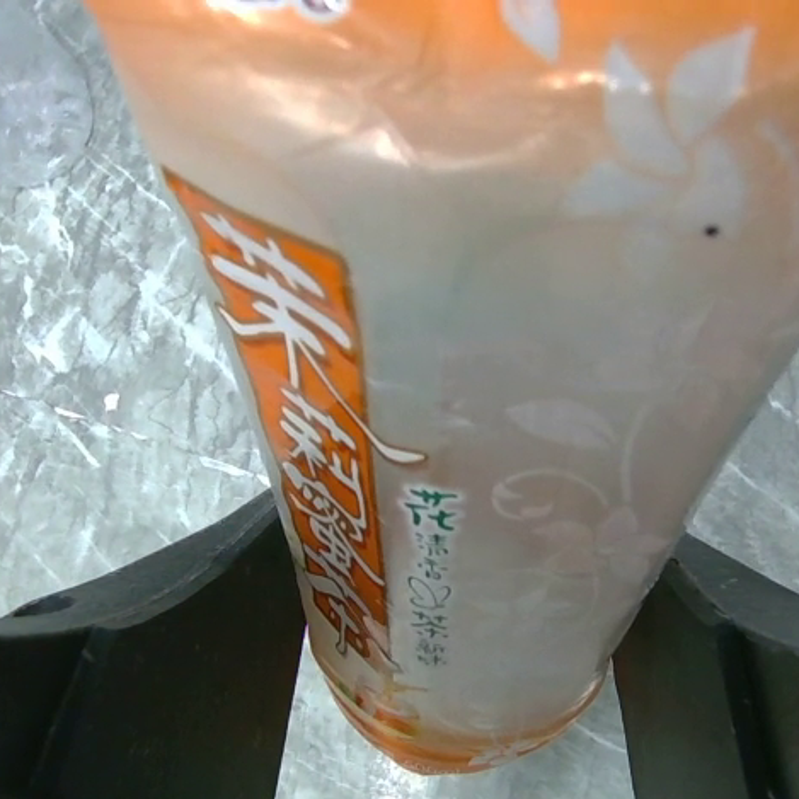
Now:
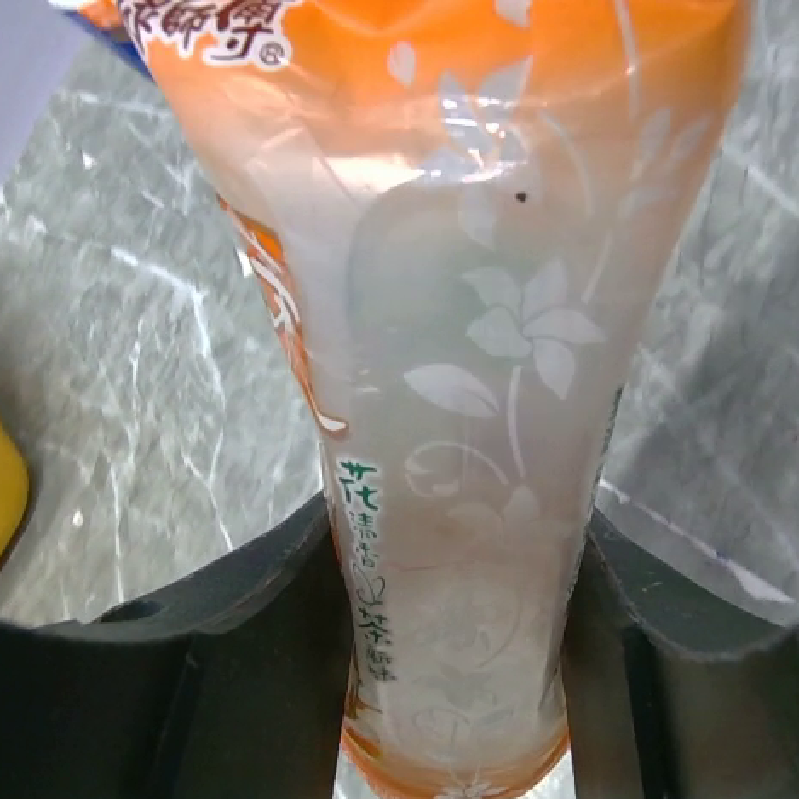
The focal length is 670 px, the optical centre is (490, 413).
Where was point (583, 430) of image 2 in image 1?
moved
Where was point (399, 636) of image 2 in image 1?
moved
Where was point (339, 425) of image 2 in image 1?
moved
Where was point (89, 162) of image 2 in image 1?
out of view
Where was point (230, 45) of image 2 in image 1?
moved
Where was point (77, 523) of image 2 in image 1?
out of view
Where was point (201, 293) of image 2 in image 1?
out of view
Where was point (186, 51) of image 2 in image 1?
moved
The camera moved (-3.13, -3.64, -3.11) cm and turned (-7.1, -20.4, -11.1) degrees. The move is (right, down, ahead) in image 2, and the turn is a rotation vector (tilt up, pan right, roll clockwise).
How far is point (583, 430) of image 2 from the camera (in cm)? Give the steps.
Match in image 1: it moved, so can't triangulate
Depth ≈ 7.7 cm
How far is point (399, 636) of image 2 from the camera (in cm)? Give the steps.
Match in image 1: it moved, so can't triangulate
Depth ≈ 9.9 cm
